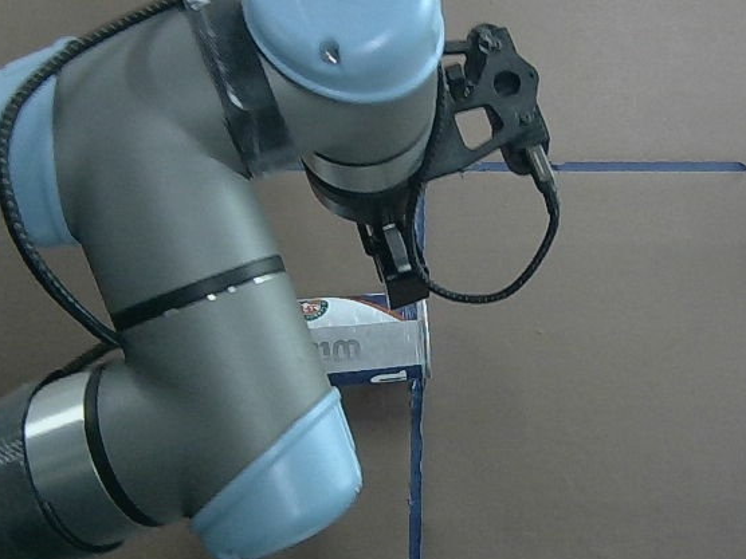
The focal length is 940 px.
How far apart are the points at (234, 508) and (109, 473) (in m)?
0.053
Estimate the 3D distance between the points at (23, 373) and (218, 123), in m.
0.549
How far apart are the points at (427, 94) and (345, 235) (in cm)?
45.8
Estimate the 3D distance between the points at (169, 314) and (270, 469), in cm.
7.3
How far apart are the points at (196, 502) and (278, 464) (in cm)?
4.0
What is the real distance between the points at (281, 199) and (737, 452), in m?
0.470
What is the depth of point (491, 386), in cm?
82.1
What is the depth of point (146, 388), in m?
0.377
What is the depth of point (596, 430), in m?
0.810
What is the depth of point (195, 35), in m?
0.370
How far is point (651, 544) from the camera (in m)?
0.779
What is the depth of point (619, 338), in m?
0.837
